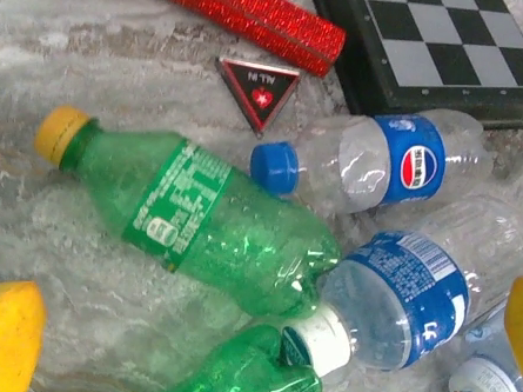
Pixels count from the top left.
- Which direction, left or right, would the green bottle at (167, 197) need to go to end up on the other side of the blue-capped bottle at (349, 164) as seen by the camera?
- Right.
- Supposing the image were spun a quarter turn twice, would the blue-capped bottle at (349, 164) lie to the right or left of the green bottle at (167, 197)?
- Left.
